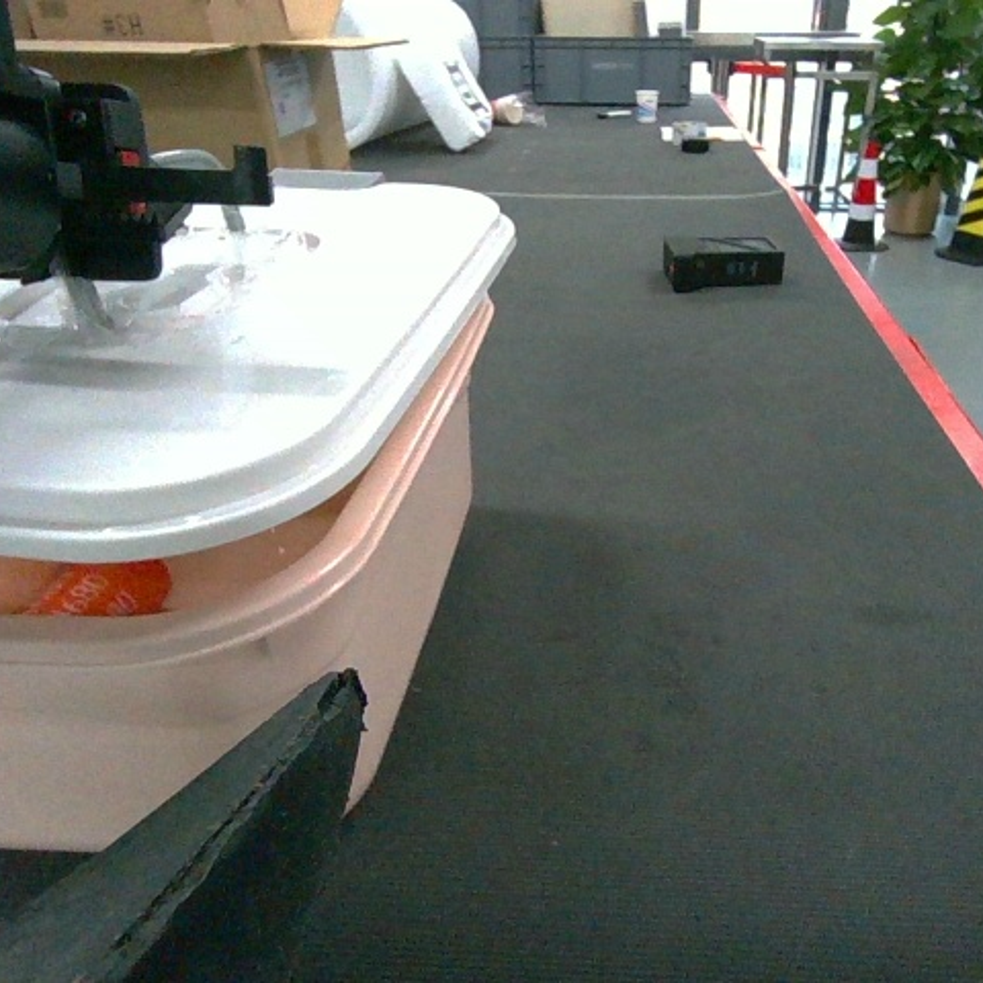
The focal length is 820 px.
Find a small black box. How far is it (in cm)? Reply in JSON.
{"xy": [736, 261], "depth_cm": 98.0}
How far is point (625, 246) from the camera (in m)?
1.159
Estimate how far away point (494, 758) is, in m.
0.368
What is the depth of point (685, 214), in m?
1.334
